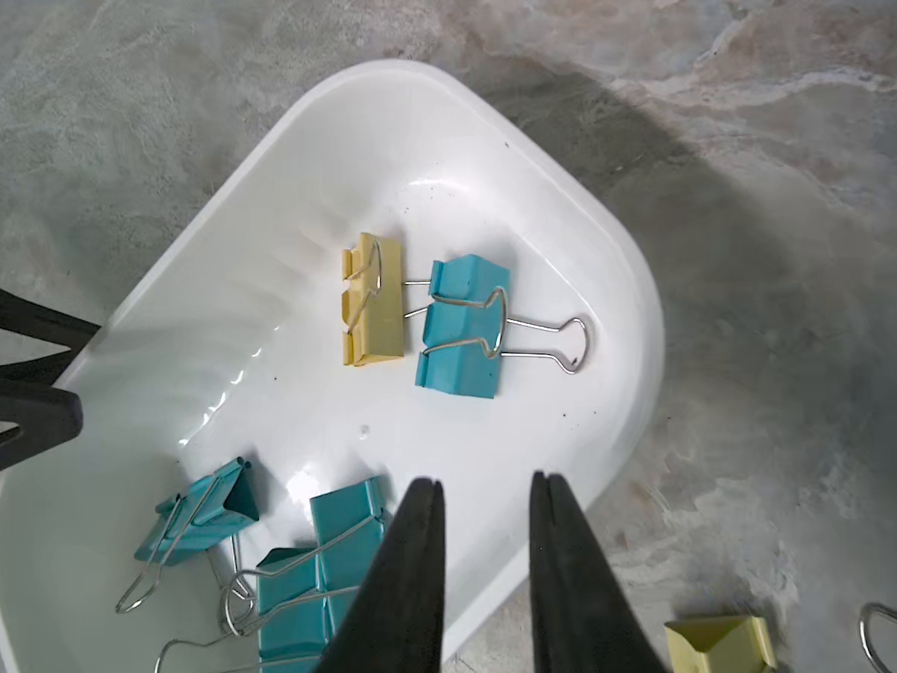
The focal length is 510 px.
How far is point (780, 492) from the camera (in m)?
0.170
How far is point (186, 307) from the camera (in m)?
0.209
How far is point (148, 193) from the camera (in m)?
0.304
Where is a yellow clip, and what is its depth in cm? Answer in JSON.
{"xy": [373, 319], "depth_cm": 21.4}
